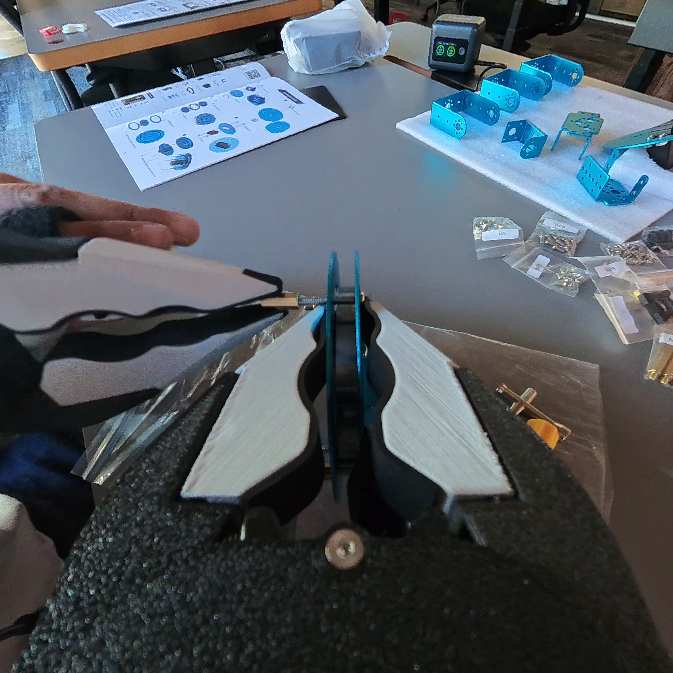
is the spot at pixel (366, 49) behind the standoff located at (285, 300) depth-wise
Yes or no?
yes
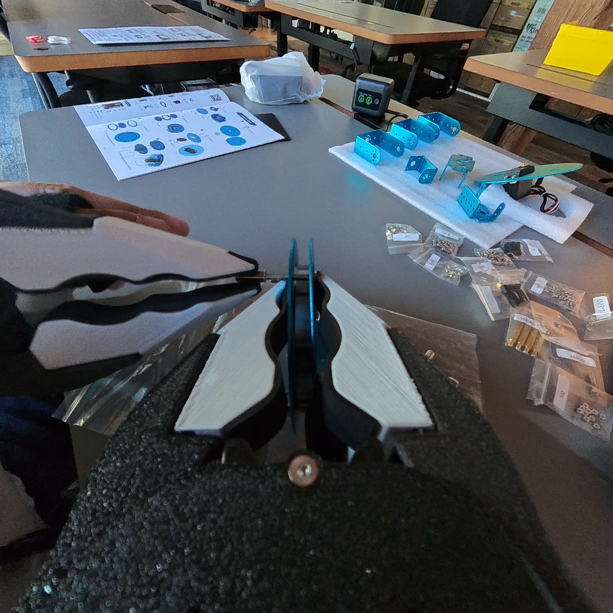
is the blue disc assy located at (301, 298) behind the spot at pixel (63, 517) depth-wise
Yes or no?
no
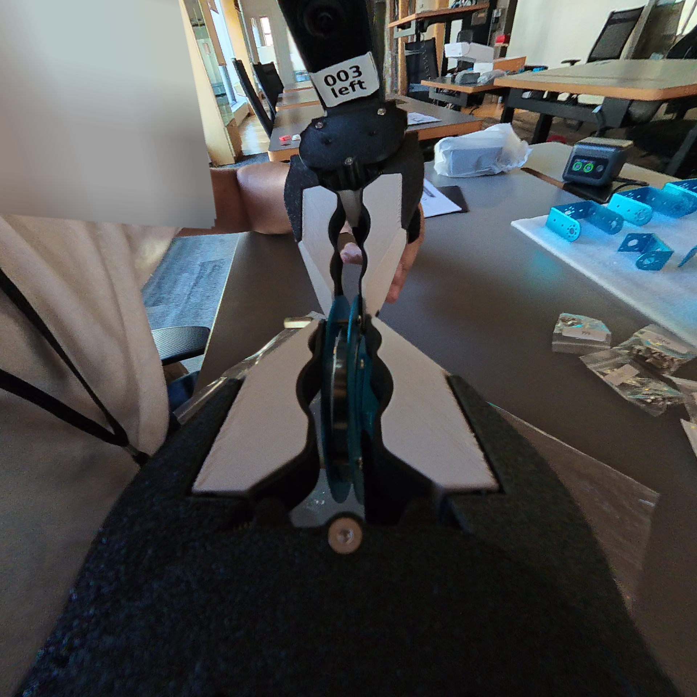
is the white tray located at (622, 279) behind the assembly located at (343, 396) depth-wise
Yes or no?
yes
